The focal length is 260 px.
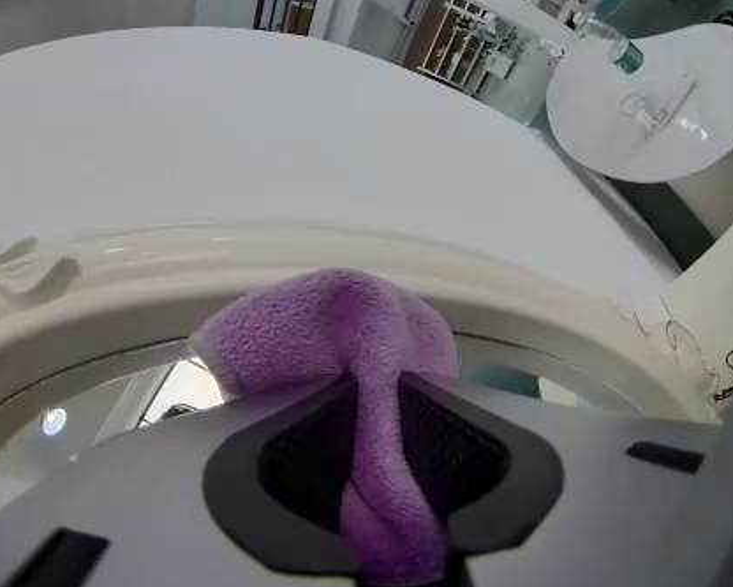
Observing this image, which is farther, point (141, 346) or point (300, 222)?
point (300, 222)

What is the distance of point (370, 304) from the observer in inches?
4.32

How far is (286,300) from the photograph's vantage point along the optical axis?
10.5 centimetres

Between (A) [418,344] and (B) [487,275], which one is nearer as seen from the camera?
(A) [418,344]

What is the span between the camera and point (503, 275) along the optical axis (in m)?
0.157

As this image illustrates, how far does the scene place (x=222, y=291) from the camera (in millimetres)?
98

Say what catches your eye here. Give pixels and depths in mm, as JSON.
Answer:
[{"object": "cloth", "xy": [328, 335], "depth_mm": 109}]

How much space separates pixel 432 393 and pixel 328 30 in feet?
11.522

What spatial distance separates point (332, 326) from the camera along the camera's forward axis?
0.109 meters

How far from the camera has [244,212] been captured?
0.124 metres

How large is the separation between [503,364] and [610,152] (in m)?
0.907

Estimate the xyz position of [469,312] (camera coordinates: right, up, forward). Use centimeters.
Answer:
(5.8, -1.2, 14.6)

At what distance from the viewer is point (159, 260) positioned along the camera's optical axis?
3.63 inches

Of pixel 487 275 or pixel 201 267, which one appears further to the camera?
pixel 487 275

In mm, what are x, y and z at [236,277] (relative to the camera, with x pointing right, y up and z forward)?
(-52, 5, 101)

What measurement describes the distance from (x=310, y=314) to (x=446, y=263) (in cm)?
8.2

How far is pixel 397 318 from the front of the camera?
11.0 cm

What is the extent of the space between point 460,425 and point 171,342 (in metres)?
0.118
